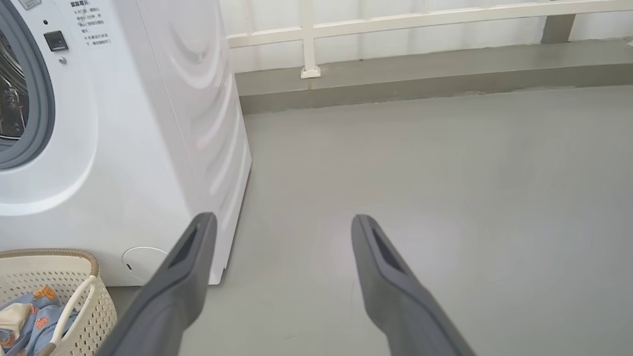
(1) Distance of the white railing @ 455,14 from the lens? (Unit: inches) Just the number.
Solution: 45.3
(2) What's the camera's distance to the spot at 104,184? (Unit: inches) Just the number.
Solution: 18.2
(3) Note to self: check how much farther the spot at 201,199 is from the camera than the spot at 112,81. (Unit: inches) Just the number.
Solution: 6.8
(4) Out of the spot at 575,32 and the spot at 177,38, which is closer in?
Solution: spot at 177,38
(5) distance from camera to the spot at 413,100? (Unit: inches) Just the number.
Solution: 46.6
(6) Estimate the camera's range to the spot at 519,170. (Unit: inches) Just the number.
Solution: 33.0
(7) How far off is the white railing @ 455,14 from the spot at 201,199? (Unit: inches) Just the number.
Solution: 40.8
